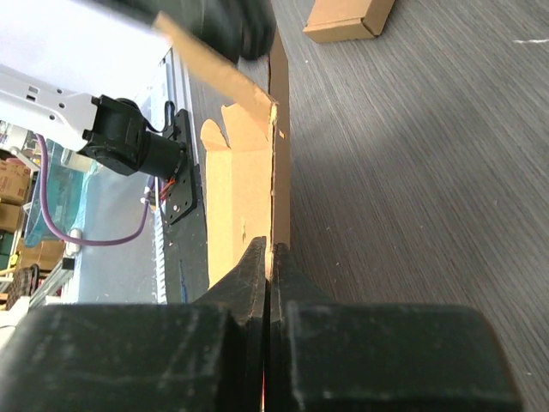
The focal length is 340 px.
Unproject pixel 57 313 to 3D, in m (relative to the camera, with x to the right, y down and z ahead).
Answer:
(-0.022, 0.011, 0.034)

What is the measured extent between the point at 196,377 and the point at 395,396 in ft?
0.059

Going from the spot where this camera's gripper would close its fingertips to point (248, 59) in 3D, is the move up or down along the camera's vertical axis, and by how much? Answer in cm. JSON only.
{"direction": "up", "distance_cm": 6.4}

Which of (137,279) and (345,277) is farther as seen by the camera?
(137,279)

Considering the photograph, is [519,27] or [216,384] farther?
[519,27]

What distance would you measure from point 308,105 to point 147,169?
10.35 inches

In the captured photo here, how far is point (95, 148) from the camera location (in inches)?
16.71

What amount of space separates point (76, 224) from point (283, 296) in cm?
93.8

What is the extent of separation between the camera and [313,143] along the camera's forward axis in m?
0.349

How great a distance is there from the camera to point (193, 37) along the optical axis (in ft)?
0.325

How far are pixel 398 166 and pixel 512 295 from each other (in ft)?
0.399

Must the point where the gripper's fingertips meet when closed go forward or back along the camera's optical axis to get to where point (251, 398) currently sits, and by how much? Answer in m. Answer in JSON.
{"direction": "back", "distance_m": 0.077}

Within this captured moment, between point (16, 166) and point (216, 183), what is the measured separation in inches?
169.59

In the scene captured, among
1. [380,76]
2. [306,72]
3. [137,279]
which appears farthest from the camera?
[137,279]

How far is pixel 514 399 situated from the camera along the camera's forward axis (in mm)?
30

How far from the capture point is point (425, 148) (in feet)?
0.861

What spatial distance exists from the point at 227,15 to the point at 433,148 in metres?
0.214

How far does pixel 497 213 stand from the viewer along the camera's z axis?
0.714 ft

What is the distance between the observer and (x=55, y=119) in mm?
387

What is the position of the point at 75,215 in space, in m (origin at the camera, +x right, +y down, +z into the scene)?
(-0.529, 0.027, 0.881)

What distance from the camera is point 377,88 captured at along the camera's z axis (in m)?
0.307

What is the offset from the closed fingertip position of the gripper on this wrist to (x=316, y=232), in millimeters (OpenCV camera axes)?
(42, 7, 168)

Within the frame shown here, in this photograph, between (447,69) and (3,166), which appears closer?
(447,69)

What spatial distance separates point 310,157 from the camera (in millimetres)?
346

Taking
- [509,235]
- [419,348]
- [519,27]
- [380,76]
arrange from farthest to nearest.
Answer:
[380,76], [519,27], [509,235], [419,348]

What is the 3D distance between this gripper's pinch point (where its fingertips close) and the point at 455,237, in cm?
15.2

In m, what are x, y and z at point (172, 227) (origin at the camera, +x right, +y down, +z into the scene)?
(-0.156, 0.032, 0.507)
